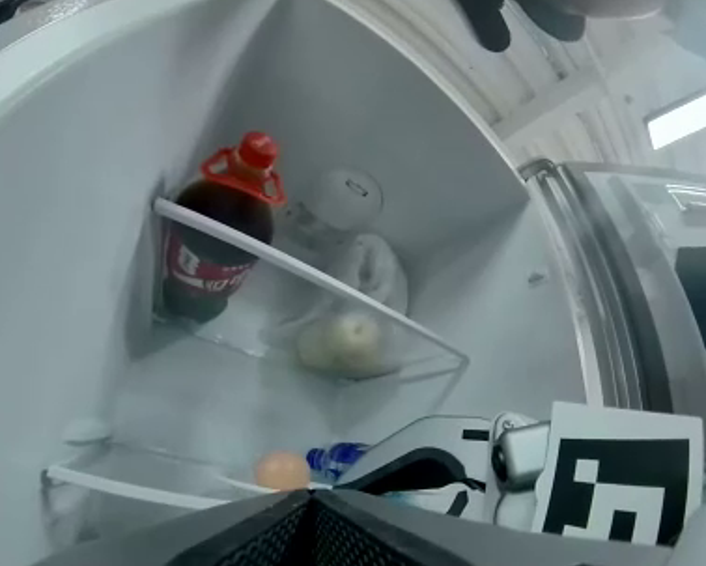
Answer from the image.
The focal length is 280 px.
**Question:** Which is farther out, the egg near (281, 473) or the spot at pixel (361, 226)?
**Answer:** the spot at pixel (361, 226)

**Question:** How far is the spot at pixel (195, 398) from where the picture was taken? Give it in meters. Round it.
**Answer:** about 0.36 m

**Question:** Which object lies further away from the lens, the spot at pixel (169, 247) or the spot at pixel (90, 438)?
**Answer:** the spot at pixel (169, 247)

**Question:** What's the distance from my viewpoint to the spot at pixel (191, 540)? Give it in meters. Round it.
**Answer:** about 0.04 m

**Question:** The spot at pixel (103, 268) or the spot at pixel (211, 262): which one is nearer the camera?
**Answer:** the spot at pixel (103, 268)

